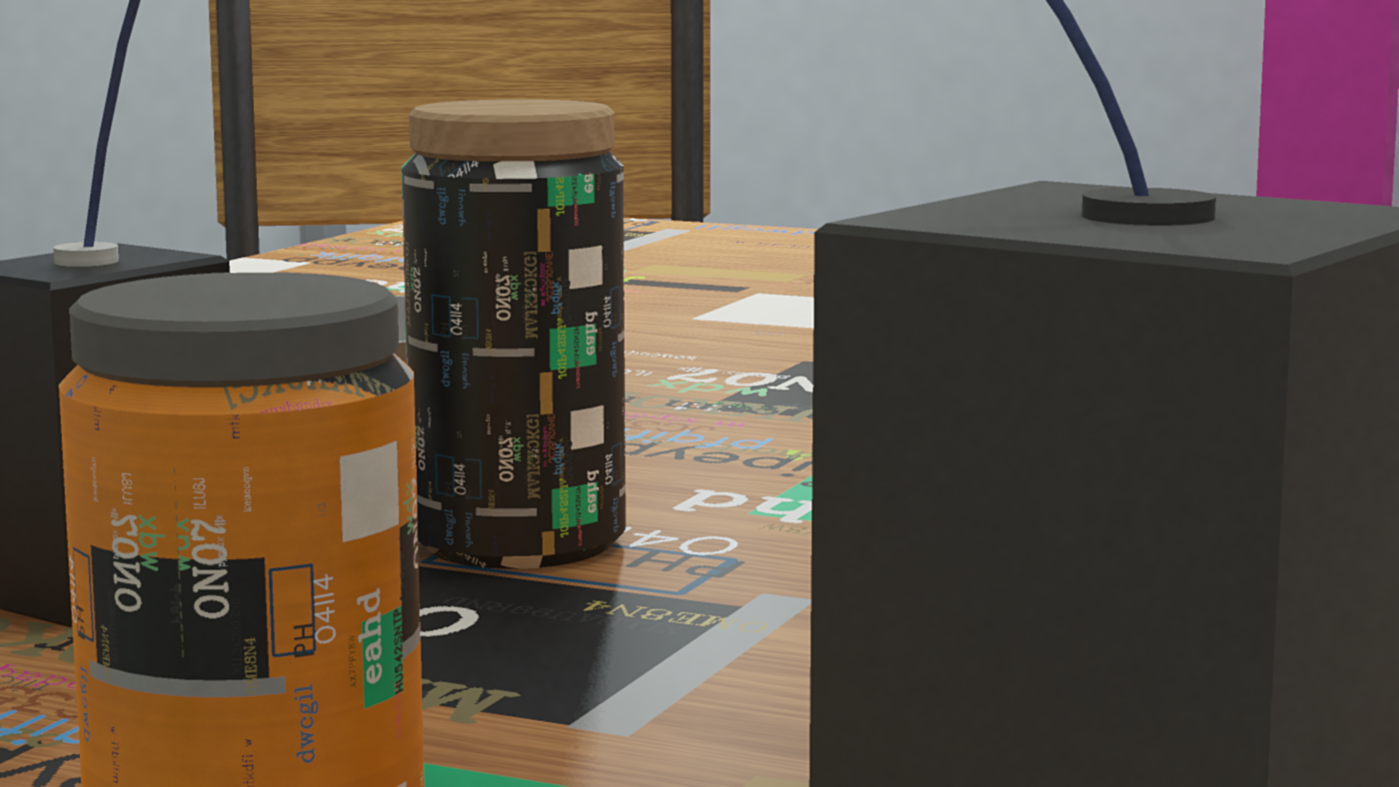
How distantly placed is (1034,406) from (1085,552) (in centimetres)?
3.3

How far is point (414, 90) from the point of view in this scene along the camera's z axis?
2.01 m

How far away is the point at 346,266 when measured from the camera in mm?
1482

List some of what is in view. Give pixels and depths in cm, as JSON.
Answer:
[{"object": "jar", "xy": [243, 533], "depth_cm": 53.0}]

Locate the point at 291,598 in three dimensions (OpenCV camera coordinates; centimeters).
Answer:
(-9.2, 4.6, 53.6)

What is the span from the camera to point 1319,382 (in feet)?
1.60

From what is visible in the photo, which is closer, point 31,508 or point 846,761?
point 846,761

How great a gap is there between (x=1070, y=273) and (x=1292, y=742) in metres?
0.11

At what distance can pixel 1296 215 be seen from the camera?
1.790 feet

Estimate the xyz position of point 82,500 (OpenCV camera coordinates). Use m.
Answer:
(-0.141, 0.024, 0.542)

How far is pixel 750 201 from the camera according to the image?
3.58 meters

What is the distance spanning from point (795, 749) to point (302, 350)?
186 millimetres

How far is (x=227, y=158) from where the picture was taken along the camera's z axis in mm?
1992

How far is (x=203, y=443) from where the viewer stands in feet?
1.72

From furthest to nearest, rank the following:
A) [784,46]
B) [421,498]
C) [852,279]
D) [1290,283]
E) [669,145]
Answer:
[784,46], [669,145], [421,498], [852,279], [1290,283]

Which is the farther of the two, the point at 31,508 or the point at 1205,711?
the point at 31,508

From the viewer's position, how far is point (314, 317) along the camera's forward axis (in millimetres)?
532

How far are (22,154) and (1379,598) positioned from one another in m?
3.13
